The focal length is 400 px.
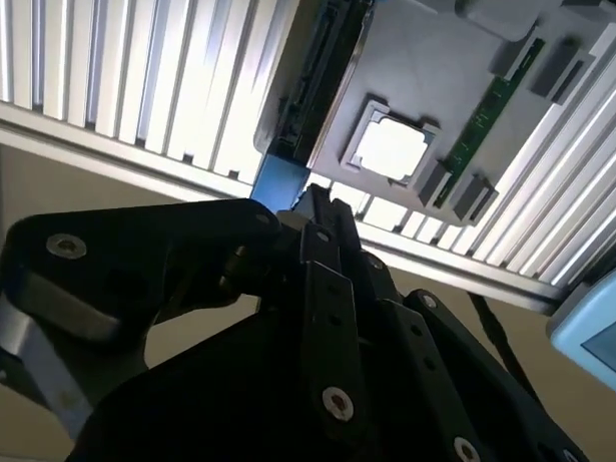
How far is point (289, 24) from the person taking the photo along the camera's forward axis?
27.9cm

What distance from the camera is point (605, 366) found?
1.336 feet

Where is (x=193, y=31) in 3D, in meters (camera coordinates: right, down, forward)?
(-0.083, -0.144, 0.285)

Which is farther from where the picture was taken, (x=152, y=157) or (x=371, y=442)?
(x=152, y=157)

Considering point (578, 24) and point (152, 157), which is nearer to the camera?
point (578, 24)

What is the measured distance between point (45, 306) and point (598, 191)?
414mm

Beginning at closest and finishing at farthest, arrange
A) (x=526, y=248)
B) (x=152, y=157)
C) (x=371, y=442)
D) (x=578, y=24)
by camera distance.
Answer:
(x=371, y=442) → (x=578, y=24) → (x=152, y=157) → (x=526, y=248)

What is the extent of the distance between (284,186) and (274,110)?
5.90 inches

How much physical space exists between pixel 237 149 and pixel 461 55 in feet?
0.608

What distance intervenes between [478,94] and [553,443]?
10.63 inches

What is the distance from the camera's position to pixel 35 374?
69 millimetres

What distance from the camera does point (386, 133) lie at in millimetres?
301

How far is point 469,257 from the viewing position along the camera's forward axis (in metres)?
0.386

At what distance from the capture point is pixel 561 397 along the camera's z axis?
0.521 metres

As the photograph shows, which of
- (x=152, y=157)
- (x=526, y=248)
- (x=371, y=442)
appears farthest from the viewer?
(x=526, y=248)

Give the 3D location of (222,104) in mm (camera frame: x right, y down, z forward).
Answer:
(-67, -100, 313)

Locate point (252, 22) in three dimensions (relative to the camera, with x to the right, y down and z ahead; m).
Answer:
(-0.039, -0.148, 0.280)

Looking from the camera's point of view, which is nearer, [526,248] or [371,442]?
[371,442]

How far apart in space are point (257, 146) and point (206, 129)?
4.4 cm

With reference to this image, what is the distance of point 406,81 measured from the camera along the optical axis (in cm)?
29.2

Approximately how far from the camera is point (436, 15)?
0.882 feet

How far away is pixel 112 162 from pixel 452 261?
12.83 inches

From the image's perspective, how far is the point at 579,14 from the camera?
0.263 m
